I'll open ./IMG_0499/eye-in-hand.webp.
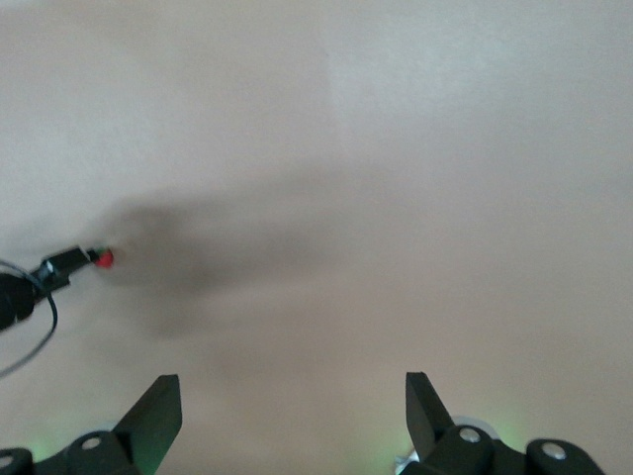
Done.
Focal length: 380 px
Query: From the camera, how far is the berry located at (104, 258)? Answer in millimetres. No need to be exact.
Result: 644 mm
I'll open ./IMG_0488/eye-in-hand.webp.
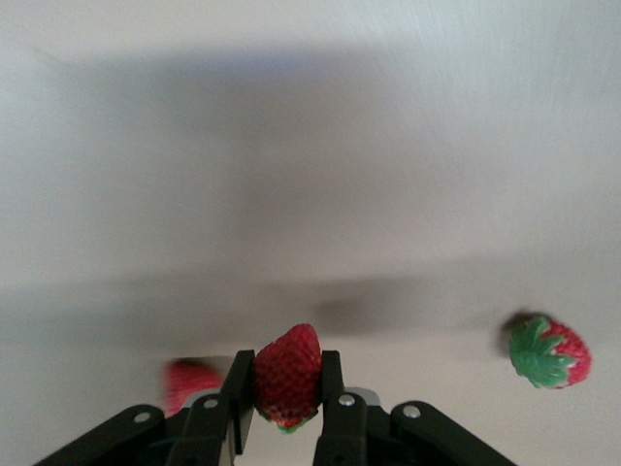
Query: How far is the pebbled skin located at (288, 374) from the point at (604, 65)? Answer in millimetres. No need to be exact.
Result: 165 mm
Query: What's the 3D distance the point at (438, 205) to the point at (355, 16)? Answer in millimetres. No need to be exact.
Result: 84 mm
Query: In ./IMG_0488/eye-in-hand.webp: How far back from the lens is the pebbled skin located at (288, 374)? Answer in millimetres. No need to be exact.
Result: 141 mm
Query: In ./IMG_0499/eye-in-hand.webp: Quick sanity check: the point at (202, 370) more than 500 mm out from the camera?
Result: yes
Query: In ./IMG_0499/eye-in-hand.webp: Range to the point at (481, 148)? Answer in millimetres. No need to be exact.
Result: 534 mm
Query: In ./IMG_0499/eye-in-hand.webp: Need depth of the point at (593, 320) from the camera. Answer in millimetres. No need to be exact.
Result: 592 mm
